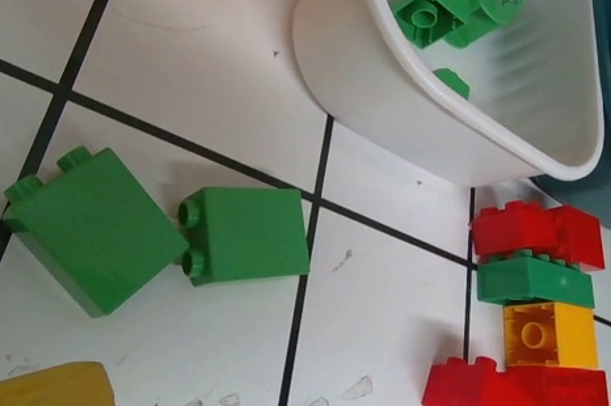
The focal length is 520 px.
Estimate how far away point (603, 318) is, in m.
0.352
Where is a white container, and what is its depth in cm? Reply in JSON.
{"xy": [532, 118], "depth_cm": 29.1}
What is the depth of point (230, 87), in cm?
20.2
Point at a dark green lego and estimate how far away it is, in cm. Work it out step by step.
Pixel: (92, 224)
Edges: (53, 179), (142, 286)
Apparent span = sqrt((142 - 53)**2 + (286 - 179)**2) = 139 px
Real span ~ 3.8 cm
Depth = focal length * real span / apparent span = 520 * 3.8 / 139 = 14.2 cm
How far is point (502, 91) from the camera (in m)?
0.314
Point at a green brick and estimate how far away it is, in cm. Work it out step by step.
Pixel: (526, 276)
Edges: (535, 300), (536, 257)
Apparent span = sqrt((536 - 535)**2 + (300 - 257)**2) = 43 px
Real span ~ 2.2 cm
Depth = focal length * real span / apparent span = 520 * 2.2 / 43 = 26.6 cm
